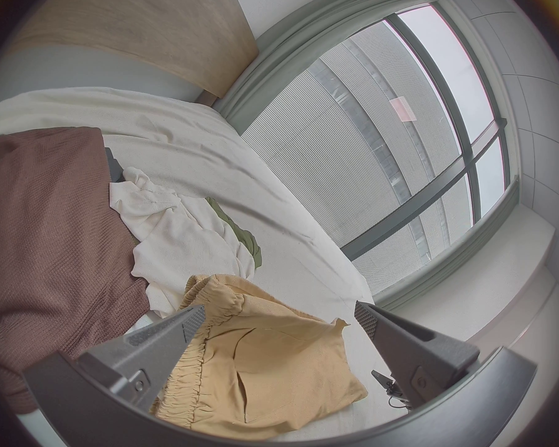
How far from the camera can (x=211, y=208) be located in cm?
29.1

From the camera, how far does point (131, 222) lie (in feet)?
0.488

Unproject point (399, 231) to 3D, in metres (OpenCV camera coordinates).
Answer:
(1.089, 0.067, 1.249)

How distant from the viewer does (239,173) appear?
0.555m

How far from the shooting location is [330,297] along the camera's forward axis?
52.9 centimetres

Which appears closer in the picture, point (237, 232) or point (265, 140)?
point (237, 232)

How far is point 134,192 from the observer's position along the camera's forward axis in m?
0.166

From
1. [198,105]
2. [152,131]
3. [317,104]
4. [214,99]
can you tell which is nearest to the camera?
[152,131]

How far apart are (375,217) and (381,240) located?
205 millimetres

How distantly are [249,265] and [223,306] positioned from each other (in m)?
0.165

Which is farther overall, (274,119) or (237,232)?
(274,119)

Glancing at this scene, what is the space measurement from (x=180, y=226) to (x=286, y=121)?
1.121m

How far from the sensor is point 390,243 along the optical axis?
1.299 m

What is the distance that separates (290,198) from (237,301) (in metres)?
0.886

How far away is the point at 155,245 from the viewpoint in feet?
0.510

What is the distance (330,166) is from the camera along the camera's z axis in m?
1.146

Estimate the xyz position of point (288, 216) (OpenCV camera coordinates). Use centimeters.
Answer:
(3.8, -3.2, 69.9)

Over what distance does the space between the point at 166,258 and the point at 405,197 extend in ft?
5.402

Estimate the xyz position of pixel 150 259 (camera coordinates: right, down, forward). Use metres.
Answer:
(-0.137, 0.038, 0.139)

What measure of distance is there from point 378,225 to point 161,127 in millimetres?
1592

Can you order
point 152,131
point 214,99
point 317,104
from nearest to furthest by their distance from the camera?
point 152,131, point 214,99, point 317,104

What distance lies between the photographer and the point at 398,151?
40.62 inches

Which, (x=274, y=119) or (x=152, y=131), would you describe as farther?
(x=274, y=119)
